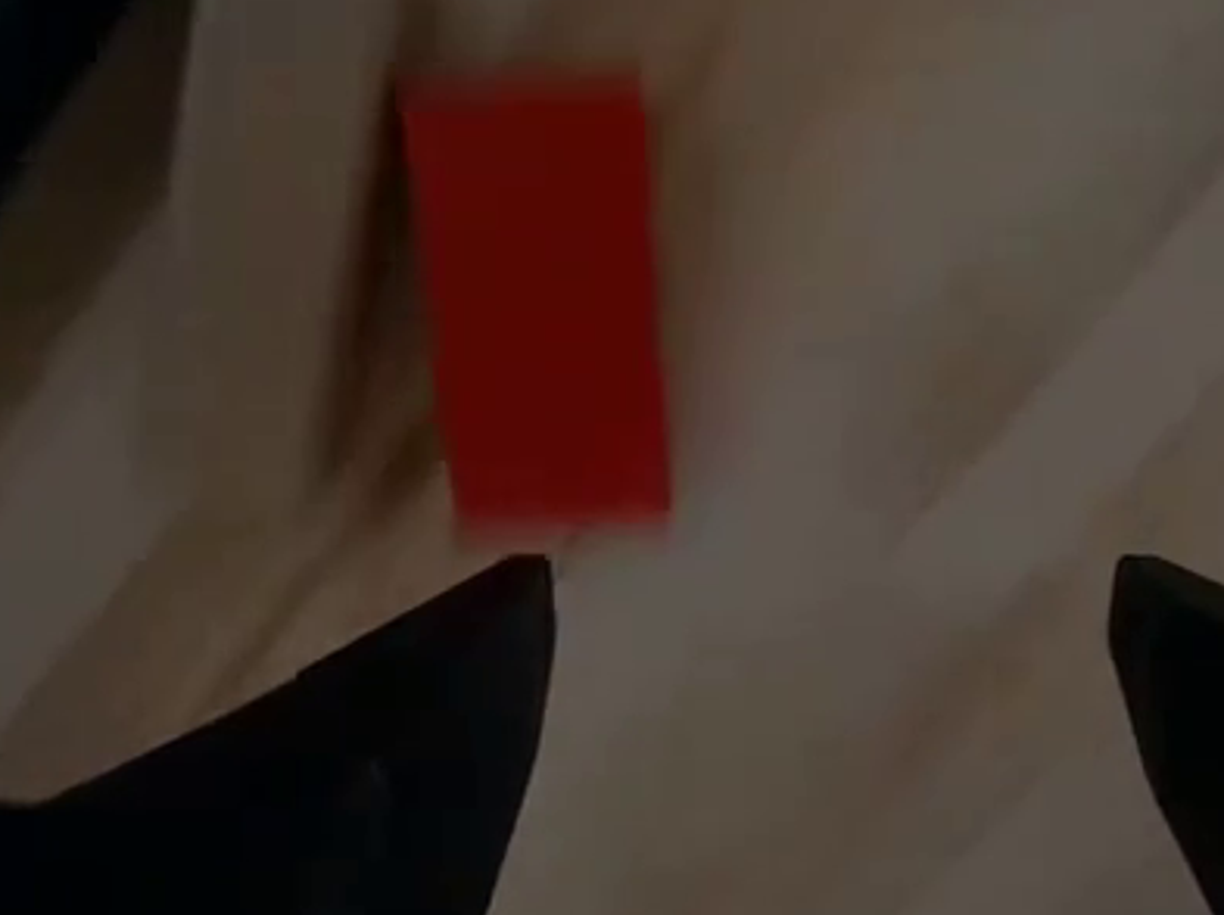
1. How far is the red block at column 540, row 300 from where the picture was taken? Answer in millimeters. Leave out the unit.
131
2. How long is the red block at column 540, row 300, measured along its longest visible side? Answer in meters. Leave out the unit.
0.060
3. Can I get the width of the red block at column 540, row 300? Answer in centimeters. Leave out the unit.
3.0
